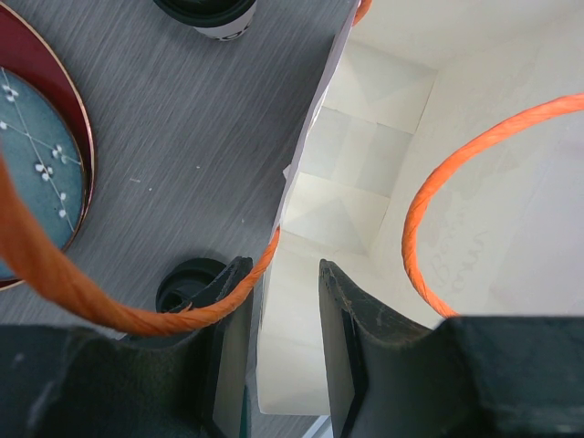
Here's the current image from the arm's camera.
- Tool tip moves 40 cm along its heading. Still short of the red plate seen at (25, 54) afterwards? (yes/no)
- no
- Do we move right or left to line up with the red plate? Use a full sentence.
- To grasp the red plate, the jaws have to slide left.
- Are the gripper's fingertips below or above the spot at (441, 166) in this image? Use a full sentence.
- In the image, the gripper's fingertips are below the spot at (441, 166).
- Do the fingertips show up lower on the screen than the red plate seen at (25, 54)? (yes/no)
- Yes.
